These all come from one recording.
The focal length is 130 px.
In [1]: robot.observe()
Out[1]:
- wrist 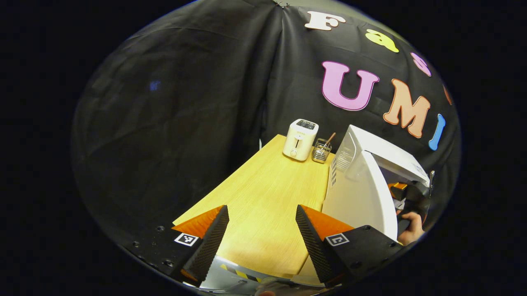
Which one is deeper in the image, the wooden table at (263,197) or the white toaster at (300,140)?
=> The more distant is the white toaster.
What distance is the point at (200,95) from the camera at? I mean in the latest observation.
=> The point at (200,95) sits about 38.8 centimetres away.
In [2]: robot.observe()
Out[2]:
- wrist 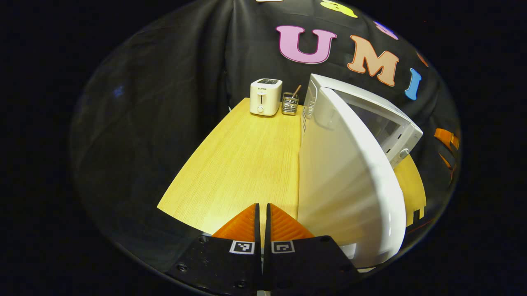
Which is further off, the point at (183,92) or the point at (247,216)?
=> Probably the point at (183,92).
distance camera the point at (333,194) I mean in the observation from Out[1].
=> 34.8 centimetres or so.
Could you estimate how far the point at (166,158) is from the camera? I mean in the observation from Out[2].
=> Its depth is about 41.9 centimetres.
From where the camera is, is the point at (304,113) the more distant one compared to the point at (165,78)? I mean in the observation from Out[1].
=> Yep
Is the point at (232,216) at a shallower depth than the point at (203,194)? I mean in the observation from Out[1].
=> Yep
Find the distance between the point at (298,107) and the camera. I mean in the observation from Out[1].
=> Roughly 77.1 centimetres from the viewpoint.
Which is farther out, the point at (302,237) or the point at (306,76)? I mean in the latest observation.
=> It would be the point at (306,76).
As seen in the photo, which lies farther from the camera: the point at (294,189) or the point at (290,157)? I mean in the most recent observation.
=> Probably the point at (290,157).
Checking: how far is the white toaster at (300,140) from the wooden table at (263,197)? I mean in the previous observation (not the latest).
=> It comes to 31.5 centimetres.
